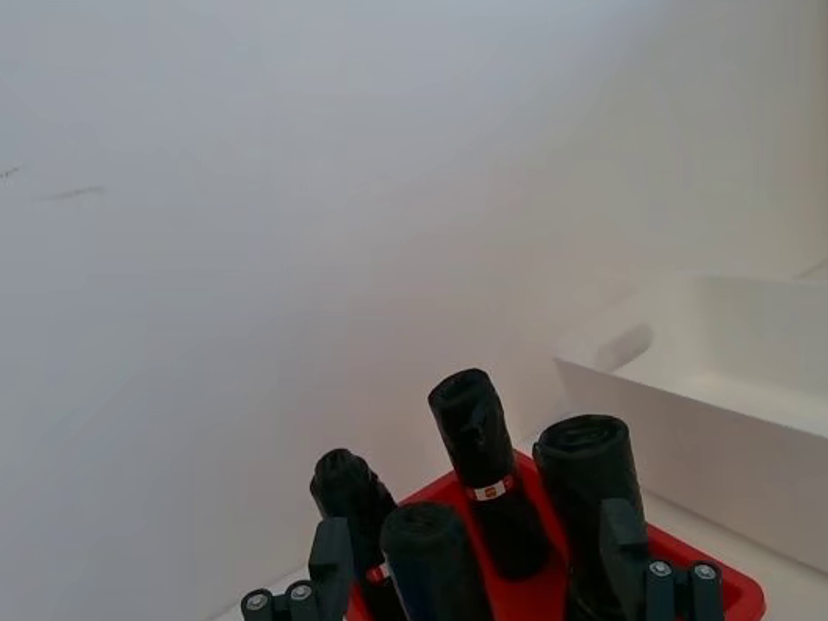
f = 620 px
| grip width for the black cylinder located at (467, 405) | 3.7 cm |
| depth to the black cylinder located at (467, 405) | 39.6 cm |
